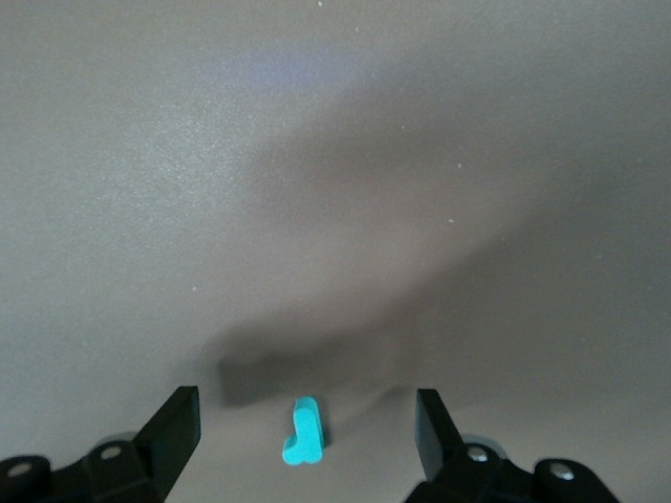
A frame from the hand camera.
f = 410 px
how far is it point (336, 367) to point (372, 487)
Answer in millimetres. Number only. 60
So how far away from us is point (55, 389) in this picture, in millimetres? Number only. 166
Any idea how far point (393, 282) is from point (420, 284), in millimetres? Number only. 10
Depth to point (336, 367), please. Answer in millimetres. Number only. 159
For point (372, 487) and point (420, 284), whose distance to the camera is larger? point (372, 487)
